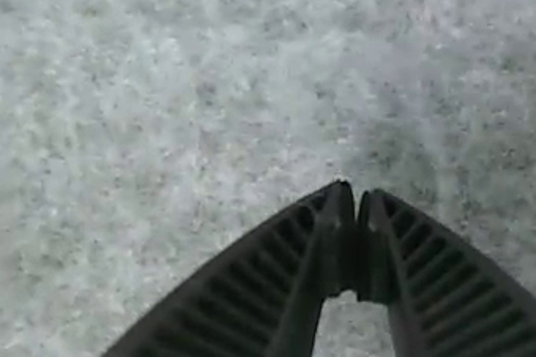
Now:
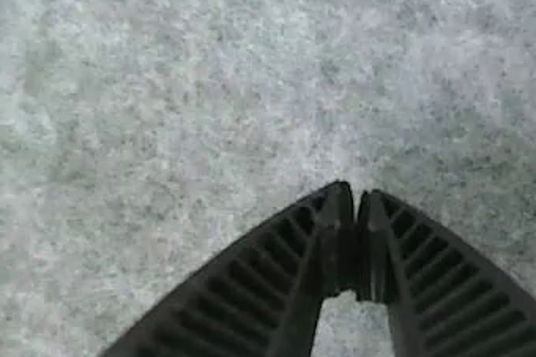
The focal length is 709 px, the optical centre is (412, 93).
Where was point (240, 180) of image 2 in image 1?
[132, 214]
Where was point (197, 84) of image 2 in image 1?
[78, 126]
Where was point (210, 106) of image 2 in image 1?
[93, 146]
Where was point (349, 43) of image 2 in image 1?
[219, 62]
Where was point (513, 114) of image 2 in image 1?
[390, 106]
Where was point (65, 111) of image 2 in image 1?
out of view
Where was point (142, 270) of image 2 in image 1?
[48, 321]
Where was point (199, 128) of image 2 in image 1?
[83, 170]
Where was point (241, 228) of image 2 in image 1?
[141, 263]
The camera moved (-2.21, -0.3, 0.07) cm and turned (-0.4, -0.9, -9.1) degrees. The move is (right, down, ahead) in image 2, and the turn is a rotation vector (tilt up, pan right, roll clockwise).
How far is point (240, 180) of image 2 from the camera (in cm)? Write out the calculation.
Match in image 1: (132, 214)
Lens distortion: small
With the camera's turn undone = (132, 214) rotated by (0.4, 0.9, 9.1) degrees = (130, 164)
Shift in x = 130 - 240 = -110 px
Pixels from centre = 130 - 412 = -282 px
Depth = (focal length × move right - pixels from centre × move ahead) / shift = (709 × (-2.21) - (-282) × 0.07) / (-110) = (-1566.89 - (-19.74)) / (-110) = -1547.15 / (-110) = 14.1 cm
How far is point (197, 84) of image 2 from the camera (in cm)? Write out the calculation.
Match in image 1: (78, 126)
Lens distortion: small
With the camera's turn undone = (78, 126) rotated by (0.4, 0.9, 9.1) degrees = (91, 69)
Shift in x = 91 - 197 = -106 px
Pixels from centre = 91 - 412 = -321 px
Depth = (focal length × move right - pixels from centre × move ahead) / shift = (709 × (-2.21) - (-321) × 0.07) / (-106) = (-1566.89 - (-22.47)) / (-106) = -1544.42 / (-106) = 14.6 cm
